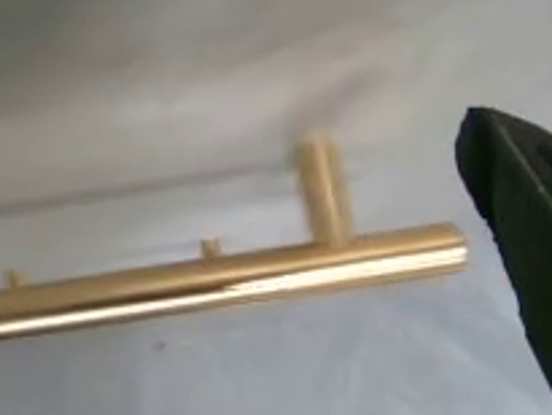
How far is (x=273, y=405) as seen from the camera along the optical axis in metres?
0.653

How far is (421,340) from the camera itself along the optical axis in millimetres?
680

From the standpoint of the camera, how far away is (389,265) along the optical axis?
0.219 meters

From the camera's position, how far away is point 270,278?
21.3 cm

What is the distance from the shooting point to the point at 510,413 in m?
0.680

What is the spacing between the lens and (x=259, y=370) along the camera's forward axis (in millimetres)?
656

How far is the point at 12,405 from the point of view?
620 millimetres

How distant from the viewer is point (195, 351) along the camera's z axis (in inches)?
25.69
